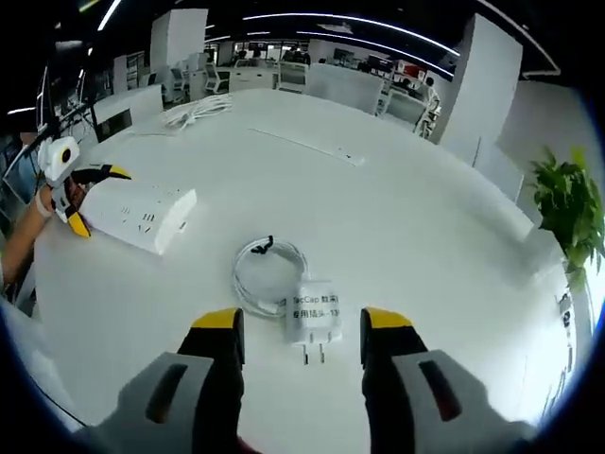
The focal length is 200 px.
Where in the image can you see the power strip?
(142, 213)

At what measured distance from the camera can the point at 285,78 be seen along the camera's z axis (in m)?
1.992

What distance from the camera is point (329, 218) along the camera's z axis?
25.4 centimetres

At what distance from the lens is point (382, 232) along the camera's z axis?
0.251 metres

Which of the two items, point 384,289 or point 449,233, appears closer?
point 384,289

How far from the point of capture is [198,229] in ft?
0.684

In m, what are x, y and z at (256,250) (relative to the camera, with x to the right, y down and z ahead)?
(-0.044, 0.023, 0.194)

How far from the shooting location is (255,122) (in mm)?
466

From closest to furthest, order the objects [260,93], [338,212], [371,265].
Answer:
[371,265]
[338,212]
[260,93]

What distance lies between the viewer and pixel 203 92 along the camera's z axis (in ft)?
8.587

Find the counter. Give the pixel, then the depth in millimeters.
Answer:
(398, 227), 264 millimeters

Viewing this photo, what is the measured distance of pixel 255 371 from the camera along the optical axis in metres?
0.124

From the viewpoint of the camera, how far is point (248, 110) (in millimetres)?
547

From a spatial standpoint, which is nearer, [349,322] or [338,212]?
[349,322]

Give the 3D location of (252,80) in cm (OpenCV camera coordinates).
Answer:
(-66.7, -200.8, 216.1)

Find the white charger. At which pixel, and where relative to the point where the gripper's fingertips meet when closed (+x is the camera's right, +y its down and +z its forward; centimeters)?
(313, 317), offset (-0.3, 0.7, -0.1)

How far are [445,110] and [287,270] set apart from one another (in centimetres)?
271.6

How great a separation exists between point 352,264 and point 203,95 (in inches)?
151.39

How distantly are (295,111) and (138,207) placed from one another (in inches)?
22.67

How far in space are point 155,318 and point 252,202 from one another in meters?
0.179
